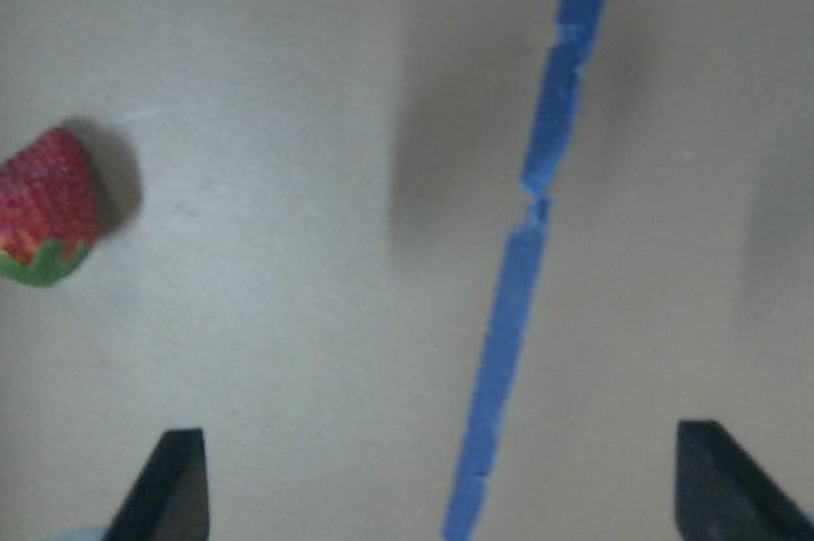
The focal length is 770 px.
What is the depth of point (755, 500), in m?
0.115
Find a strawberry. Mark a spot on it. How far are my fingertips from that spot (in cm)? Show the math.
Where the fingertips would meet: pixel (436, 442), depth ≈ 16.0 cm
Strawberry: pixel (30, 221), depth ≈ 18.3 cm
Ahead = object depth − fingertip depth = 18.3 − 16.0 = 2.3 cm
Right of the fingertips ≈ -9.4 cm
Down from the fingertips ≈ -4.4 cm
Total distance = √(ahead² + right² + down²) = √(2.3² + (-9.4)² + (-4.4)²) = 10.6 cm
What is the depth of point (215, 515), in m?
0.229
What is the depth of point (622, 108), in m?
0.185
